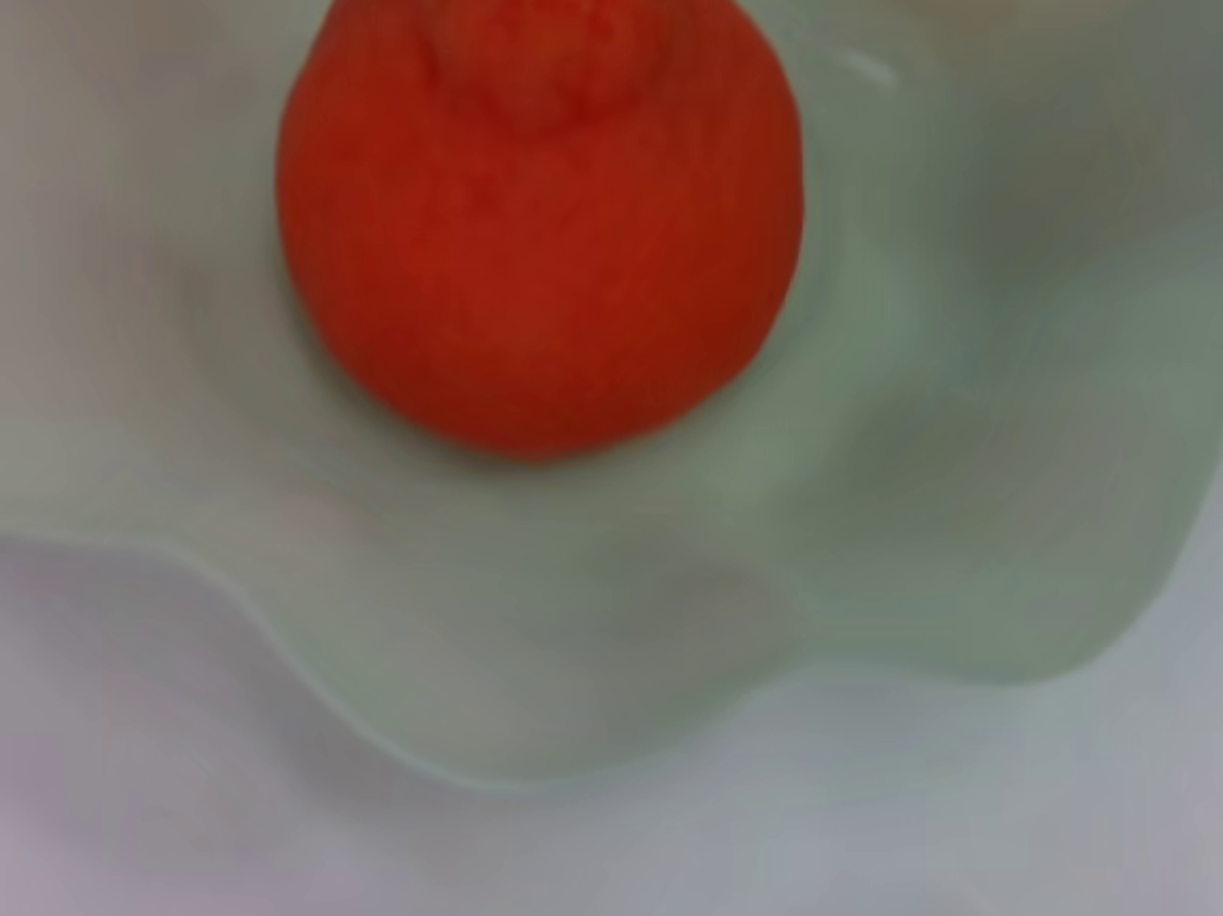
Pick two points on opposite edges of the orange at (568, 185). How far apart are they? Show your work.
Actual size ≈ 7.7 cm
Opposite edges: (278, 185), (801, 185)
Size in pixels = 801 - 278 = 523 px
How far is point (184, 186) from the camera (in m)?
0.212
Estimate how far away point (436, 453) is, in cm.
20.7
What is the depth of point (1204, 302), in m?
0.198
